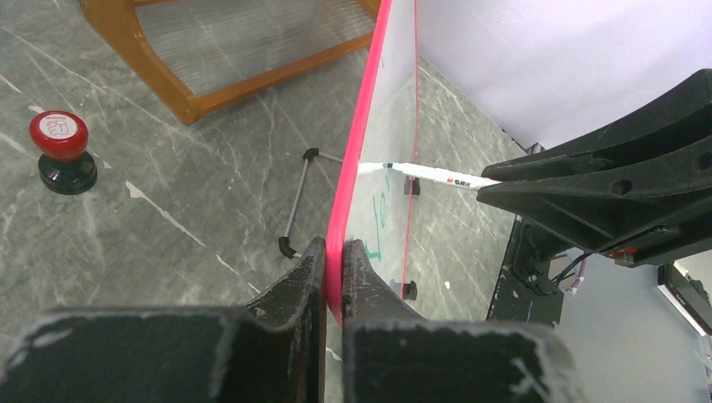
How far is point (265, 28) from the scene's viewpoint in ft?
1.835

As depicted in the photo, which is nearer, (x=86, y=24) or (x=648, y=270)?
(x=86, y=24)

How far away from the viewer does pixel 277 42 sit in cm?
55.7

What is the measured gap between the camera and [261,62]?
520 millimetres

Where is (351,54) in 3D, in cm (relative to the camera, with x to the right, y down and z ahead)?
(-0.6, -26.4, 63.7)

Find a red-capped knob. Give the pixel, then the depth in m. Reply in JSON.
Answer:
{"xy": [59, 138], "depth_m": 0.274}

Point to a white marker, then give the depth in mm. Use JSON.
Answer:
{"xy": [437, 175], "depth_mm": 237}

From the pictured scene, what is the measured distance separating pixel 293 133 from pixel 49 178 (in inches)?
10.37

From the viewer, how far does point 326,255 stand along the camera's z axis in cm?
12.2

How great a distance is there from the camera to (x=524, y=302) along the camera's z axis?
0.543m

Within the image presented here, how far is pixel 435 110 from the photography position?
0.678m

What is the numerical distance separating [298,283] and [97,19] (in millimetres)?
467

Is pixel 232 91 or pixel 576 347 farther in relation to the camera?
pixel 576 347

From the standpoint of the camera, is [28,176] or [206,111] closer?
[28,176]

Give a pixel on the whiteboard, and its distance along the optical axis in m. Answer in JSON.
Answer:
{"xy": [359, 134], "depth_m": 0.156}

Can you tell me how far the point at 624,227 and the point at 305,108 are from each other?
0.417 meters

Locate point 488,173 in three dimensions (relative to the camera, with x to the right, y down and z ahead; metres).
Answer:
(0.088, -0.020, 0.239)

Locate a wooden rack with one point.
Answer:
(193,84)

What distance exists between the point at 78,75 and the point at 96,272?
222mm

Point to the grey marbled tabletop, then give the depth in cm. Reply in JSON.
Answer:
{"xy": [168, 227], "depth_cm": 35.4}

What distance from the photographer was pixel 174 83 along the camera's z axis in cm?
38.6

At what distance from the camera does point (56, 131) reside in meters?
0.275
